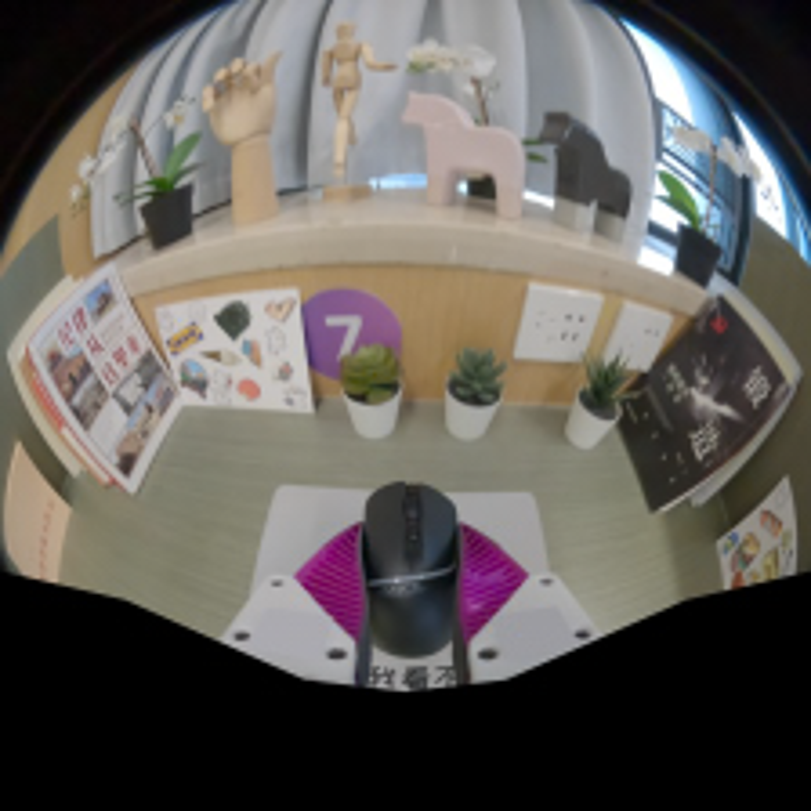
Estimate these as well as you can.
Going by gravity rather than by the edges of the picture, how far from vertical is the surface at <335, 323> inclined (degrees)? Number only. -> 2
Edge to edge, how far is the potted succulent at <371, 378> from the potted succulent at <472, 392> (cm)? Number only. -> 4
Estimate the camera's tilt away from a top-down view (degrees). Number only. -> 44
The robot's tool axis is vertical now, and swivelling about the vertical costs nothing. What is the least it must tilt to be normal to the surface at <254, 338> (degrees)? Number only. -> 80
